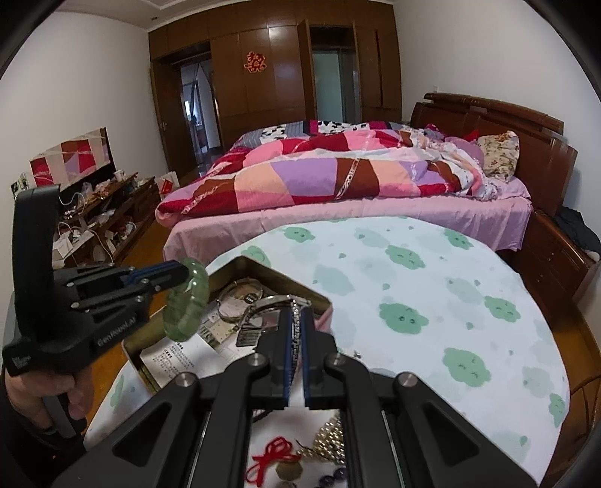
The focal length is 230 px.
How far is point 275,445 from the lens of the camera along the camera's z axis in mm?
148

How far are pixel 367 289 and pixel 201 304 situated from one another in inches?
8.59

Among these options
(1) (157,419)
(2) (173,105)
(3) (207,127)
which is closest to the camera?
(1) (157,419)

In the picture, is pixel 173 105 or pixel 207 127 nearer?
pixel 173 105

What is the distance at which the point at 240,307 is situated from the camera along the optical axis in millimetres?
291

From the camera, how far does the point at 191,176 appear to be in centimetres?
329.4

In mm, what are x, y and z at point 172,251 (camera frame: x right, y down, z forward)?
(-493, -19, 845)

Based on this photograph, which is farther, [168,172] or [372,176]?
[168,172]

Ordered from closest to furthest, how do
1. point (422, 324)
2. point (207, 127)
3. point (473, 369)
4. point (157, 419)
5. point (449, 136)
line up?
point (157, 419) → point (473, 369) → point (422, 324) → point (449, 136) → point (207, 127)

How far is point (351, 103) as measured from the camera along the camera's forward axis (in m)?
2.837

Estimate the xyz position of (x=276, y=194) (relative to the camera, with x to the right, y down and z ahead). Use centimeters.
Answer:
(-6.2, -23.0, 83.1)

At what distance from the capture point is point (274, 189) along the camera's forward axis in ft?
2.722

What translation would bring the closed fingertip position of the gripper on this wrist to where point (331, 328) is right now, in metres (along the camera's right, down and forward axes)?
(0.043, 0.049, 0.132)

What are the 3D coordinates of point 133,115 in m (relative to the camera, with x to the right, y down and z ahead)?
(-1.933, -1.707, 1.885)

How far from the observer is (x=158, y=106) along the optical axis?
232.1 centimetres

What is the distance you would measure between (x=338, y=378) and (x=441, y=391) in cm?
19.4

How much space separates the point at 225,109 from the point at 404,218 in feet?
10.234

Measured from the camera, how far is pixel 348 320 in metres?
0.267

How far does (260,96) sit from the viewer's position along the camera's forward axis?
99.34 inches

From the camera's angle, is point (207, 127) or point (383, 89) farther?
point (207, 127)

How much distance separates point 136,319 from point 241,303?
18.0 cm

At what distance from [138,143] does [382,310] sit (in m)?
3.059

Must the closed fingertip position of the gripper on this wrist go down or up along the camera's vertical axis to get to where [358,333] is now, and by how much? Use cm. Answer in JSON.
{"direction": "down", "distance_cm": 5.3}

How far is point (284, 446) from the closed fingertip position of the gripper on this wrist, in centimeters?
12.9

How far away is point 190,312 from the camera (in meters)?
0.162

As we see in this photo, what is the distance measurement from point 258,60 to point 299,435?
11.306ft

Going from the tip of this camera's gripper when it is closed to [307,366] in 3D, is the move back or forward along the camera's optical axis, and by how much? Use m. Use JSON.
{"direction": "back", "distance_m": 0.052}
